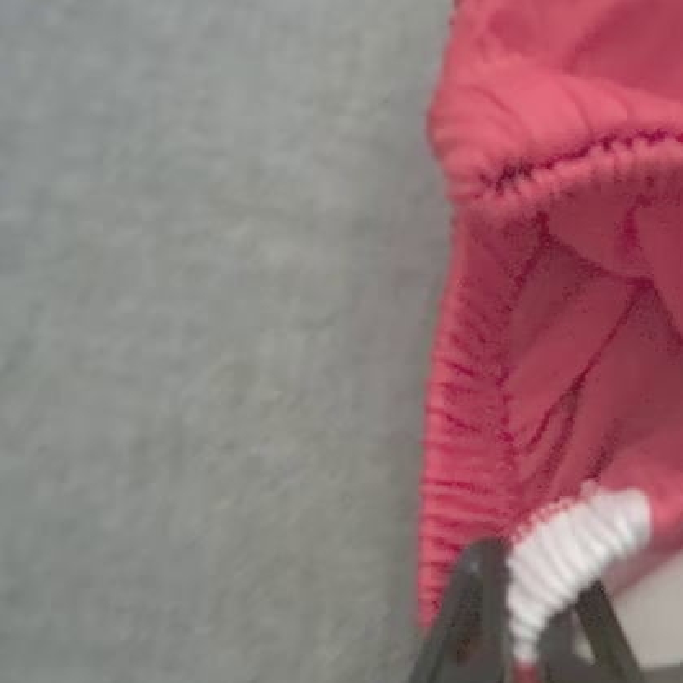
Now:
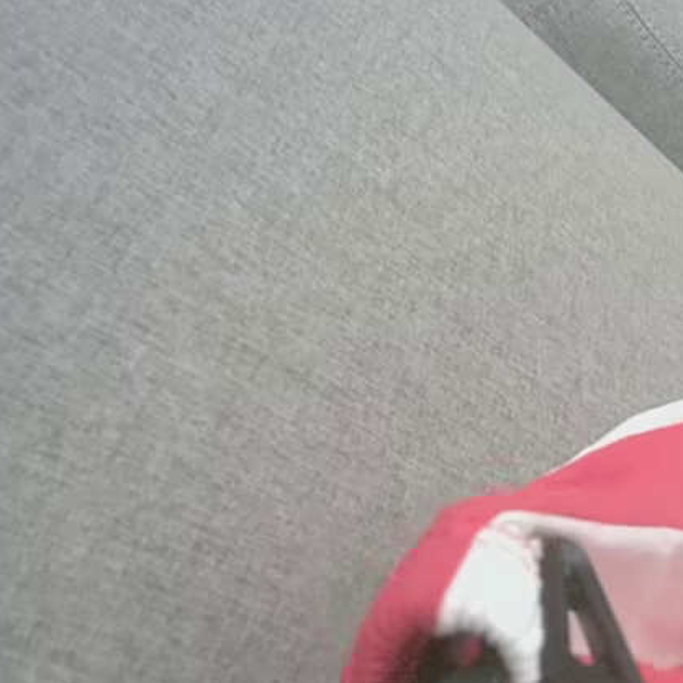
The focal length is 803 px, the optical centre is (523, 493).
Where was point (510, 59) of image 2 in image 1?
out of view
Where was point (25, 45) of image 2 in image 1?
out of view
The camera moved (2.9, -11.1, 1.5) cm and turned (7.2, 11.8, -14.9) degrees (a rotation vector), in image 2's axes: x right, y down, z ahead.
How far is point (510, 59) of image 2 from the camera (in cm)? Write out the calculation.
In image 1: out of view, so can't triangulate
Estimated depth ~ 27.1 cm
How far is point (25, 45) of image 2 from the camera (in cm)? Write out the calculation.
In image 1: out of view, so can't triangulate
Estimated depth ~ 15.1 cm
